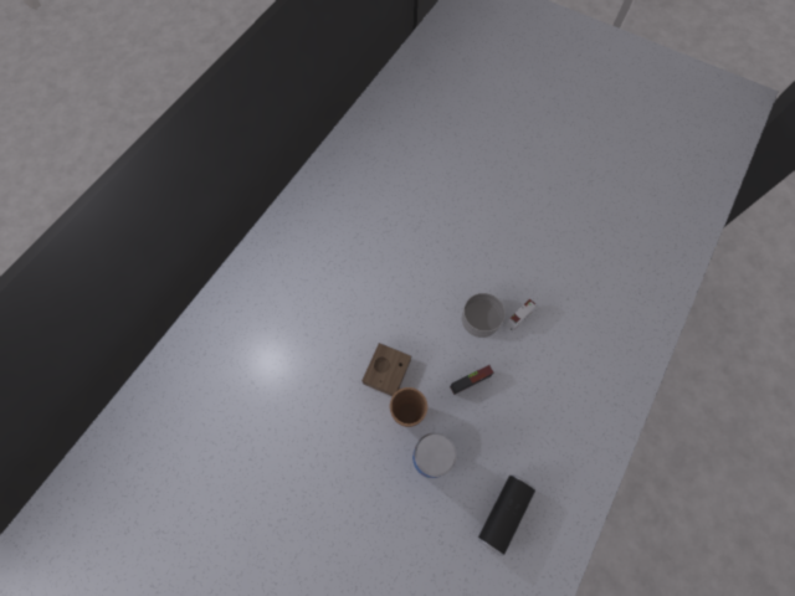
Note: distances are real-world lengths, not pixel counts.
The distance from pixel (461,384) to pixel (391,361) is 0.15 meters.
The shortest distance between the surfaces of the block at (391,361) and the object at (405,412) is 0.01 meters.
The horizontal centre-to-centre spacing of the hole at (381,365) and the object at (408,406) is 0.11 meters.
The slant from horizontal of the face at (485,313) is 0 deg.
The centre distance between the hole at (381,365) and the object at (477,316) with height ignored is 0.24 meters.
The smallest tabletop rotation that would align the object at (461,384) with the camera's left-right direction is 26 deg.
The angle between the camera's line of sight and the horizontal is 68 deg.
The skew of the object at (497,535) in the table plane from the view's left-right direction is 58 deg.
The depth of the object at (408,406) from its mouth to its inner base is 0.09 meters.
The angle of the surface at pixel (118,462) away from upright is 90 deg.
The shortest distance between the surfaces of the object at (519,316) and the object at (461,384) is 0.10 meters.
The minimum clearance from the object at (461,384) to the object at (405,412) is 0.07 meters.
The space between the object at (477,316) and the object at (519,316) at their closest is 0.01 meters.
